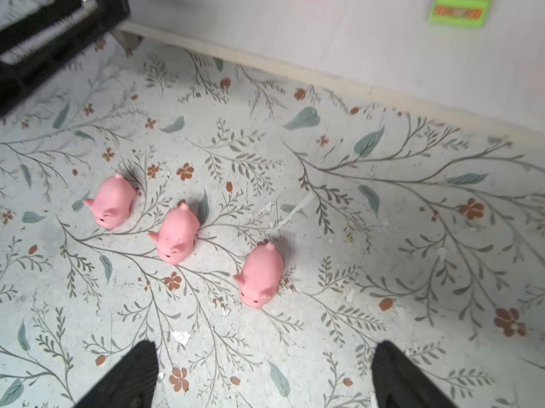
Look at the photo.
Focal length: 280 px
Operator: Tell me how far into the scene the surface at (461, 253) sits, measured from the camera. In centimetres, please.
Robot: Roughly 21.2 cm.
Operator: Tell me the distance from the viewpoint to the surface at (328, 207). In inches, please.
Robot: Roughly 9.3 in.
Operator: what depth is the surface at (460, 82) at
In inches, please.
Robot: Roughly 6.7 in.
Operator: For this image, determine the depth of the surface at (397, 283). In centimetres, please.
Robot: Roughly 21.6 cm.
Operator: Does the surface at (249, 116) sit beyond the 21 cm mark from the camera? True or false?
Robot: True.
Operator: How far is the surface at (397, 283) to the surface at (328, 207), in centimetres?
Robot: Roughly 7.5 cm.
